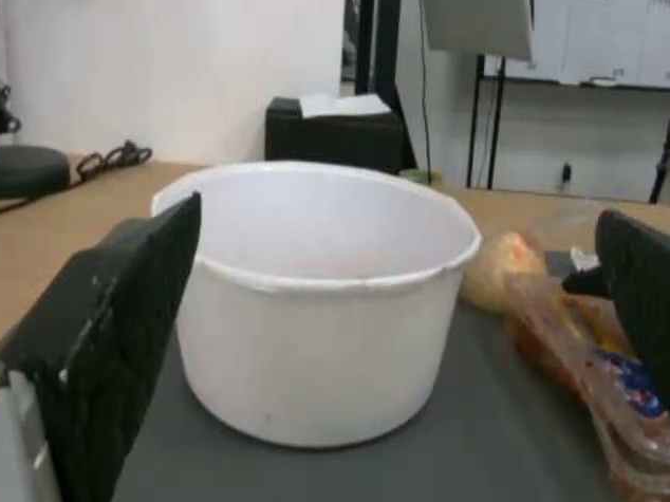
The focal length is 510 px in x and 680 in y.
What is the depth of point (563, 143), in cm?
295.1
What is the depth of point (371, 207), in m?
0.440
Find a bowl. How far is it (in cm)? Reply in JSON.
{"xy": [314, 311], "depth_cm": 25.6}
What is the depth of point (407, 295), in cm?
27.1
